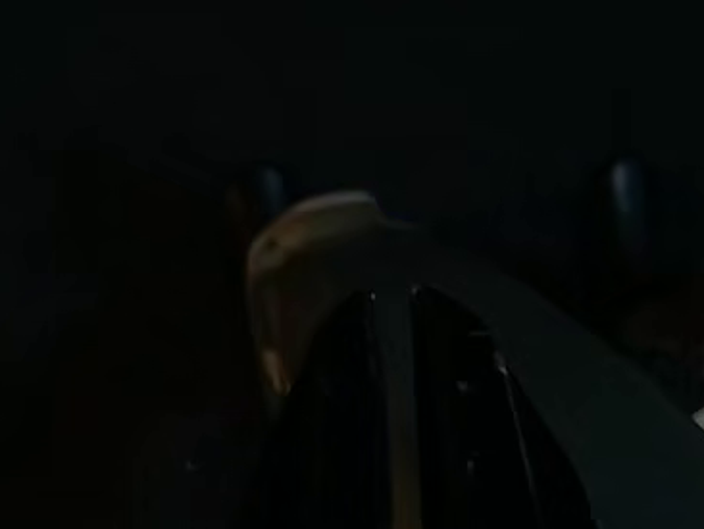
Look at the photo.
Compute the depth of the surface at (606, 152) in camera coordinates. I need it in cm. 65.7cm
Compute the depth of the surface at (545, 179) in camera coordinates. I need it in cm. 64.7cm
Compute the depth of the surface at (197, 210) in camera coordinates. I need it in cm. 60.1cm
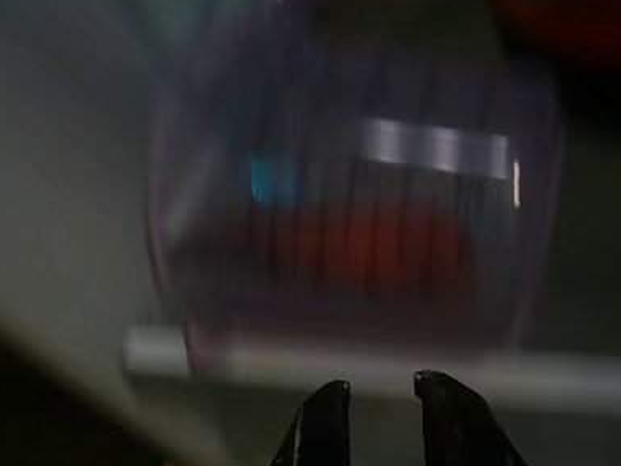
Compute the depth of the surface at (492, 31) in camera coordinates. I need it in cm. 23.6cm
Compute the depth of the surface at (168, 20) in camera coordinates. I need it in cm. 26.7cm
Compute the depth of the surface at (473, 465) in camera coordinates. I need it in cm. 7.8cm
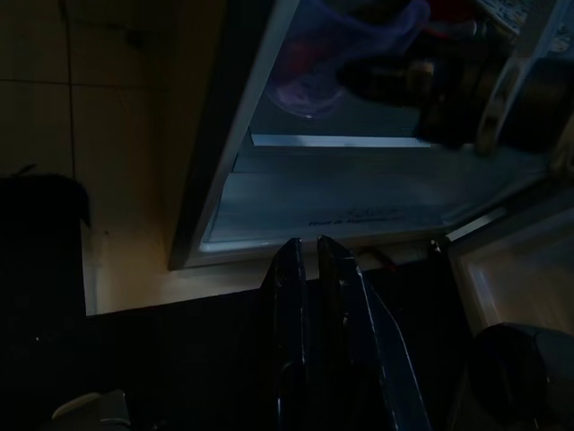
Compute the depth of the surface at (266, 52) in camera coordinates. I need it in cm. 20.5cm
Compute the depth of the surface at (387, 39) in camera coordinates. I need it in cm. 26.4cm
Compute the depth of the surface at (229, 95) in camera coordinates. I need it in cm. 22.7cm
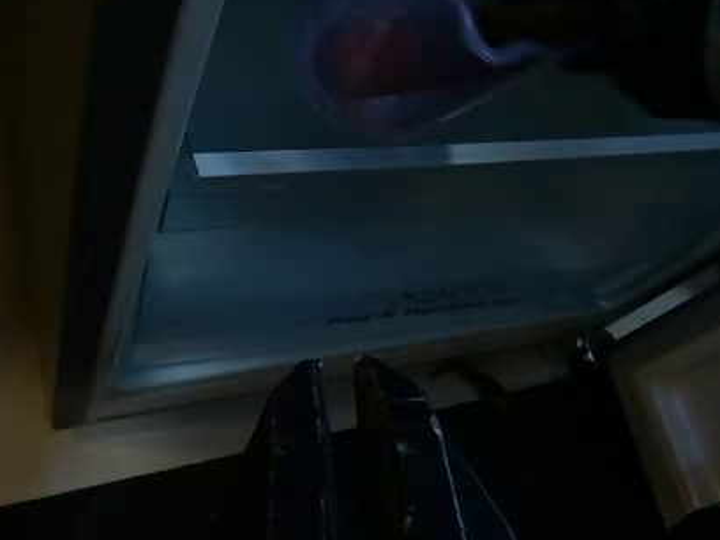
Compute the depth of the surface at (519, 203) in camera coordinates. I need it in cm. 41.4cm
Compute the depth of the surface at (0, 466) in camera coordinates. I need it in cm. 46.7cm
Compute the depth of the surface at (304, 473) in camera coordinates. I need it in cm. 7.7cm
